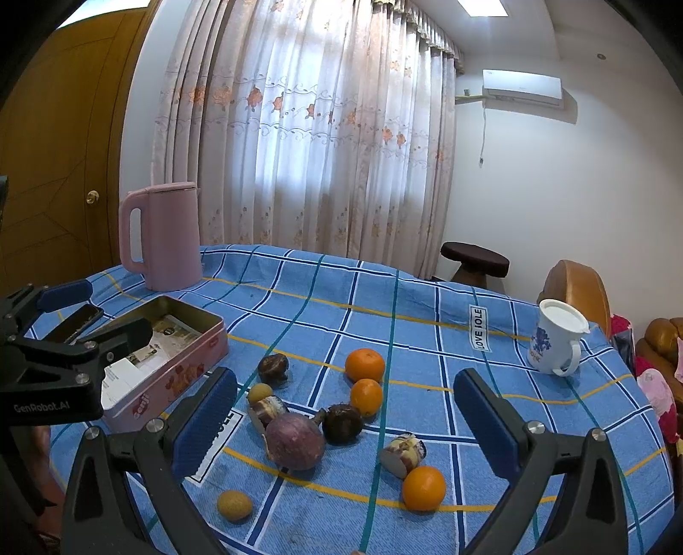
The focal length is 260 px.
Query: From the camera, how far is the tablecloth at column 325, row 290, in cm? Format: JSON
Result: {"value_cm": 48.4}
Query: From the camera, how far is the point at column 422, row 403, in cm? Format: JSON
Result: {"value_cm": 27.1}
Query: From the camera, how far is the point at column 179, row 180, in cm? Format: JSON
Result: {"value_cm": 82.9}
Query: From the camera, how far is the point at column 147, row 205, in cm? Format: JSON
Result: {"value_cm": 37.6}
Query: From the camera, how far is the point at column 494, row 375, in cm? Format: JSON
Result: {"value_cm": 31.8}
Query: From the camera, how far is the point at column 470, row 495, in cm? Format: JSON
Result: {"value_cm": 15.8}
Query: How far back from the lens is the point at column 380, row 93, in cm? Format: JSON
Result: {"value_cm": 132.9}
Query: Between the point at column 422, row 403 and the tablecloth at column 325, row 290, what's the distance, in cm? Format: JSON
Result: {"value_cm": 27.8}
